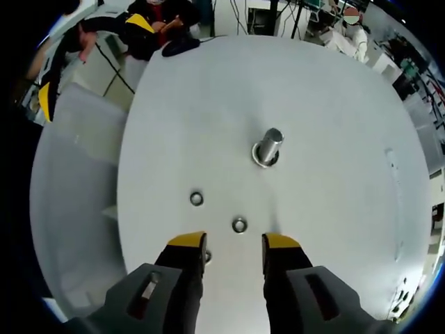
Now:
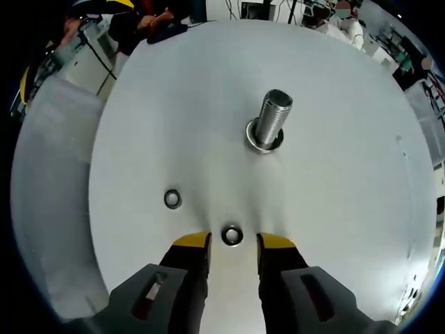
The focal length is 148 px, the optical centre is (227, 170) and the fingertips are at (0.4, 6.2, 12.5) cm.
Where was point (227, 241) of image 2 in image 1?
[236, 229]
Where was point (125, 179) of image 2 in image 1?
[153, 182]
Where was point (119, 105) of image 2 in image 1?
[142, 119]
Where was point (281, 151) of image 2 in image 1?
[278, 165]
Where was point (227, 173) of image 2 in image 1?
[237, 182]
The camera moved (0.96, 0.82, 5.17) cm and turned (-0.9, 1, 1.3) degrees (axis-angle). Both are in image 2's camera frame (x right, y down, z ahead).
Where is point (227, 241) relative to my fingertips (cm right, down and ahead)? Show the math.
Same point in image 1: (236, 229)
Lens distortion: small
Corrected for the turn = (236, 229) rotated by (0.9, -1, -1.3) degrees = (235, 226)
Parallax in y = 226 - 241 = -15 px
Pixels from centre = 226 - 170 = 56 px
Depth = (focal length · move down - pixels from centre · move ahead) / parallax = (148 · 0.82 - 56 · 5.17) / (-15) = (121.36 - 289.52) / (-15) = -168.16 / (-15) = 11.2 cm
Right of the camera ≈ 0.0 cm
Down from the camera ≈ 5.7 cm
Offset = (right, down, depth) - fingertips = (0.0, 5.7, 11.2) - (0.4, 6.2, 12.5) = (-0.4, -0.5, -1.3) cm
Is that point where the fingertips would close? yes
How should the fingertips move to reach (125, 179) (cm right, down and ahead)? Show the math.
Same point in image 1: (153, 182)
Lens distortion: too large to triangulate
Estimated depth ≈ 13.8 cm
Right of the camera ≈ -11.5 cm
Down from the camera ≈ 0.9 cm
Offset = (right, down, depth) - fingertips = (-11.5, 0.9, 13.8) - (0.4, 6.2, 12.5) = (-11.9, -5.3, 1.3) cm
Is that point where the fingertips would close? no
